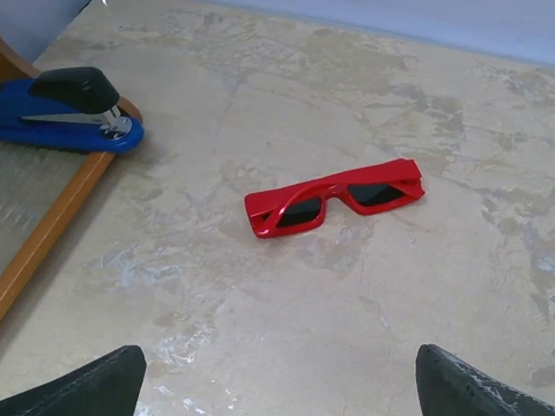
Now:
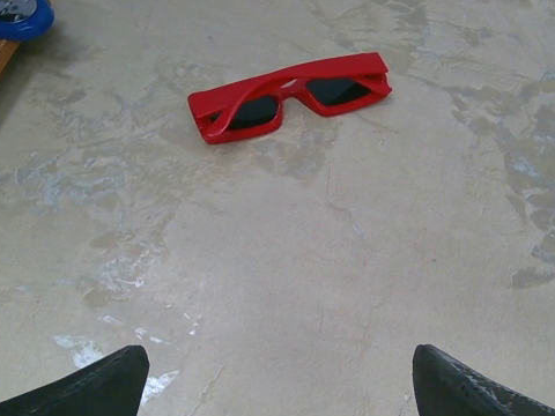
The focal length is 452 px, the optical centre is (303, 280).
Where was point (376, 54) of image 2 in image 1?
[411, 161]
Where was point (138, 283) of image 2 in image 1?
[189, 359]
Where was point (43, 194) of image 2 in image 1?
[121, 277]
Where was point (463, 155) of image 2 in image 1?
[490, 254]
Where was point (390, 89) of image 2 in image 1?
[423, 192]
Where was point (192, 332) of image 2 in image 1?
[231, 406]
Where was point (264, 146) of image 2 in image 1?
[306, 241]
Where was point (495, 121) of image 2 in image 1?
[524, 222]
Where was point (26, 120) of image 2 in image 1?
[113, 214]
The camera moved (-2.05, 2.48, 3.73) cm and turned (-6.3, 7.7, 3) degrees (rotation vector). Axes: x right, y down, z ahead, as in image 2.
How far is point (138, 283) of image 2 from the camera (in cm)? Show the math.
Same point in image 1: (189, 359)
Lens distortion: small
Corrected for the turn = (189, 359) rotated by (6.3, -7.7, -3) degrees = (127, 318)
Disparity in y = 318 - 283 = 35 px
Pixels from centre = 318 - 280 = 38 px
Depth = (focal length · move down - pixels from centre · move ahead) / disparity = (452 · 2.48 - 38 · 3.73) / 35 = (1120.96 - 141.74) / 35 = 979.22 / 35 = 28.0 cm
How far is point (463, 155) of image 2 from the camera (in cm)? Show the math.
Same point in image 1: (490, 254)
Lens distortion: small
Corrected for the turn = (490, 254) rotated by (6.3, -7.7, -3) degrees = (421, 198)
Disparity in y = 198 - 155 = 43 px
Pixels from centre = 198 - 280 = -82 px
Depth = (focal length · move down - pixels from centre · move ahead) / disparity = (452 · 2.48 - (-82) · 3.73) / 43 = (1120.96 - (-305.86)) / 43 = 1426.82 / 43 = 33.2 cm
